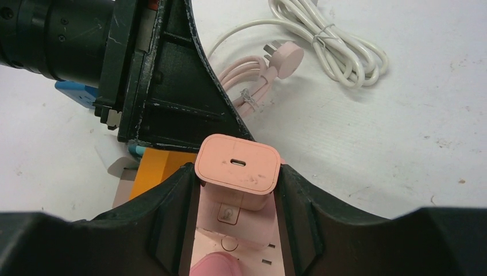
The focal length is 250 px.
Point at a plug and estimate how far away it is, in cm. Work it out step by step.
Position in the image: (286, 53)
Edge pixels: (273, 67), (291, 42)
Apparent span = √((291 − 273)² + (67 − 42)²) = 31 px
Physical span ≈ 2.8 cm
Depth = focal length × physical span ÷ apparent span = 250 × 2.8 ÷ 31 = 22.6 cm
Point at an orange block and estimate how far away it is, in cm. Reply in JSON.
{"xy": [161, 162], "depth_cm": 24.3}
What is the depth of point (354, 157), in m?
0.24
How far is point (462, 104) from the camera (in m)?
0.23
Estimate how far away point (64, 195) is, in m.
0.32
